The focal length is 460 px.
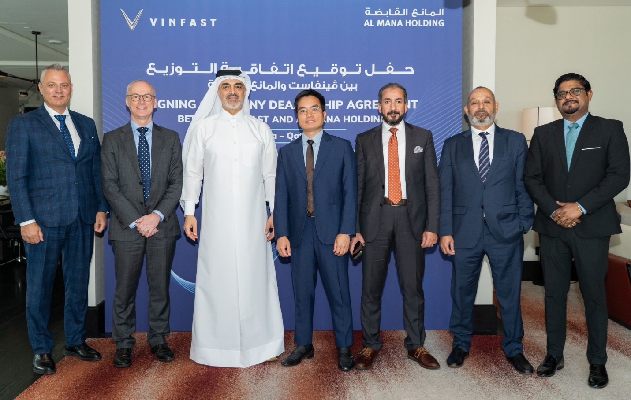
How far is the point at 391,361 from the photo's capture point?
128 inches

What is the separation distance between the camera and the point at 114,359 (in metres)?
3.17

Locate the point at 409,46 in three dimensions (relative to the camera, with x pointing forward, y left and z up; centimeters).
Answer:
(379, -77, 125)

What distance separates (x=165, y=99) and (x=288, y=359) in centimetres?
225

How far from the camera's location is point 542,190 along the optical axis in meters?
2.96

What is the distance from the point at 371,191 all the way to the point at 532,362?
1.64m

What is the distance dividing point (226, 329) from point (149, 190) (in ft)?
3.62

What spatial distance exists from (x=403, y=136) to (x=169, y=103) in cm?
190

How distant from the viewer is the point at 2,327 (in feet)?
13.4

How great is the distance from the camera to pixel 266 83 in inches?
149

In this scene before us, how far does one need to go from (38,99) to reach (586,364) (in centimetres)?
1718

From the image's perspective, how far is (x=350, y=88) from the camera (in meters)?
3.80

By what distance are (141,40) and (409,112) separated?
224cm

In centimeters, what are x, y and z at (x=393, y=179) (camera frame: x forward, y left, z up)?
(314, -53, 14)

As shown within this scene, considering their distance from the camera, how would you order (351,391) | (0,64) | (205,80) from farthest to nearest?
1. (0,64)
2. (205,80)
3. (351,391)

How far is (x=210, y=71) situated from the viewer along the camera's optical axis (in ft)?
12.3

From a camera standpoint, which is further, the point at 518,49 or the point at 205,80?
the point at 518,49

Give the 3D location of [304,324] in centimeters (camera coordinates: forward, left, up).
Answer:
(322, 8, -86)

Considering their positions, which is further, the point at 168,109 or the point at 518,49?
the point at 518,49

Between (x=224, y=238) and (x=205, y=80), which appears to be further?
(x=205, y=80)

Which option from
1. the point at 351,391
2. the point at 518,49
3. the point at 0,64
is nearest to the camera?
the point at 351,391

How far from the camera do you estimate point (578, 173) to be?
9.52ft

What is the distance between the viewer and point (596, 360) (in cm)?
294
